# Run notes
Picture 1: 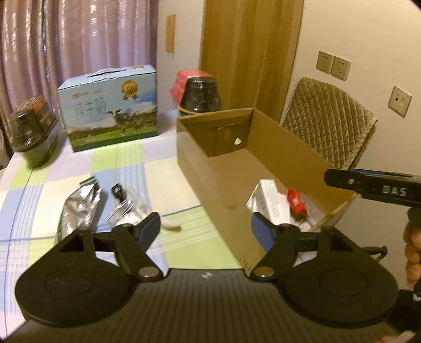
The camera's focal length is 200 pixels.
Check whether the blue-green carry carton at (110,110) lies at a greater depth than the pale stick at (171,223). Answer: yes
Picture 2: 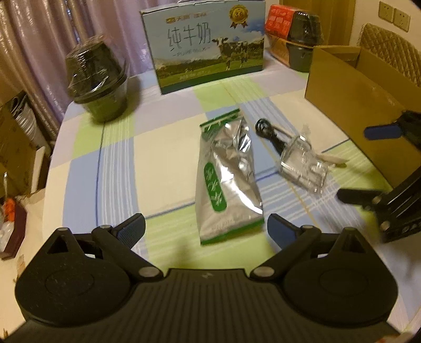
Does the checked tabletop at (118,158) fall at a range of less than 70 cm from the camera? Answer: yes
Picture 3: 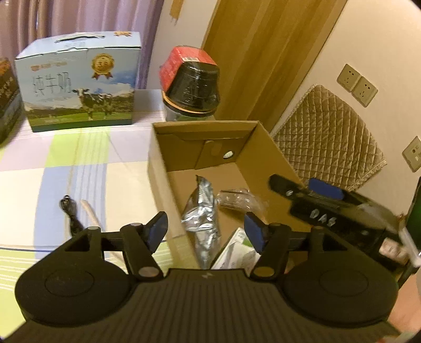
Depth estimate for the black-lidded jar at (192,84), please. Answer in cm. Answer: 36.7
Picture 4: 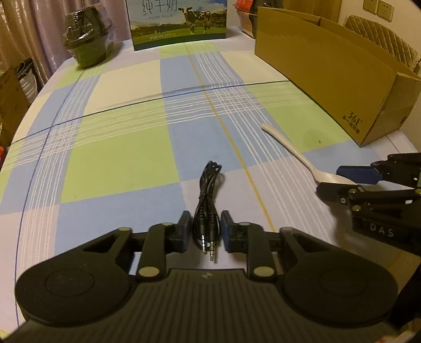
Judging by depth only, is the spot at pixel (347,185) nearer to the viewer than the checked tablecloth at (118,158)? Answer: yes
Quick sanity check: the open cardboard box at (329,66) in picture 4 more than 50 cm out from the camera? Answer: no
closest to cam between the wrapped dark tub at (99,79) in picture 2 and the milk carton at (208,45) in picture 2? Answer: wrapped dark tub
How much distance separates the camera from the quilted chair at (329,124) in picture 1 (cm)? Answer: 67.6
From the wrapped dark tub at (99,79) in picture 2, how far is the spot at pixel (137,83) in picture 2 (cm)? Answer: 19.3
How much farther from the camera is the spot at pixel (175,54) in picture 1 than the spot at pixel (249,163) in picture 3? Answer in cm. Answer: 44.8
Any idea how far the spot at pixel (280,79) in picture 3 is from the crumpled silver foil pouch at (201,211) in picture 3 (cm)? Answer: 66.3
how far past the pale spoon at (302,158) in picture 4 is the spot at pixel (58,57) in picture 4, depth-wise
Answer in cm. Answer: 75.7
